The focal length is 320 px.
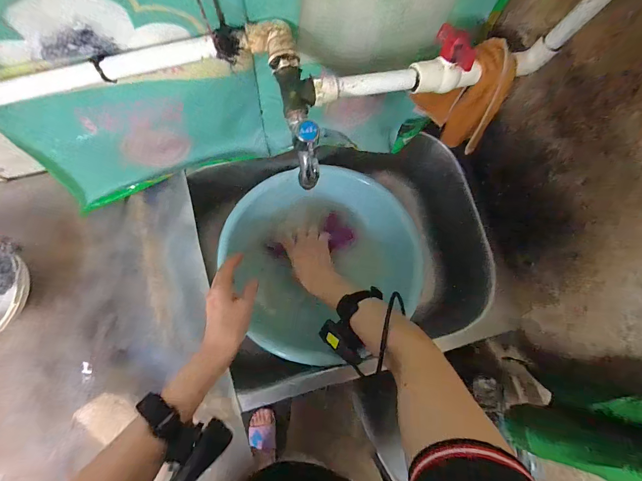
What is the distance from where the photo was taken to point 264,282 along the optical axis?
1.873ft

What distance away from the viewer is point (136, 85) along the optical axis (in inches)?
13.82

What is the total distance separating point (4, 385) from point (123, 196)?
11.59 inches

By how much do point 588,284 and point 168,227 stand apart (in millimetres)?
626

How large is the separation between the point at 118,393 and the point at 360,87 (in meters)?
0.50

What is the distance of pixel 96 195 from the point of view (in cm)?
46.3

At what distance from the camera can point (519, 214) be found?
49.1 cm

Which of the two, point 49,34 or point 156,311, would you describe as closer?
point 49,34

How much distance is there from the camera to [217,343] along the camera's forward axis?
370 millimetres

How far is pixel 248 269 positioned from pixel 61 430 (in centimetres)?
32.8

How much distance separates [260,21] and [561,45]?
1.080 feet

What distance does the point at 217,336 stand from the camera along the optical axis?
37.5 centimetres

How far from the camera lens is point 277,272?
1.888 feet

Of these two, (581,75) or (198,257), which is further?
(198,257)

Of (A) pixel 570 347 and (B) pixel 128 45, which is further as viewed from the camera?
(A) pixel 570 347

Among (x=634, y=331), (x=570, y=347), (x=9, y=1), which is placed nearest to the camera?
(x=9, y=1)

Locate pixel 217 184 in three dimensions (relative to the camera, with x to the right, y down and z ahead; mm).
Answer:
(-171, -92, 518)

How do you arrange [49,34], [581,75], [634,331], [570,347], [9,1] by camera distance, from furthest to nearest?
1. [570,347]
2. [634,331]
3. [581,75]
4. [49,34]
5. [9,1]

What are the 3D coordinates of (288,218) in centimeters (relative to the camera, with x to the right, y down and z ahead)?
(-6.1, -4.0, 58.2)

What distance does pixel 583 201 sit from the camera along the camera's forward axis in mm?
413

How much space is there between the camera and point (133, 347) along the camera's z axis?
44.1 cm

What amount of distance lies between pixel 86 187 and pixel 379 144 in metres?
0.46

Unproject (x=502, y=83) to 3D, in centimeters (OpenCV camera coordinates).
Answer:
(21.1, -18.2, 36.6)
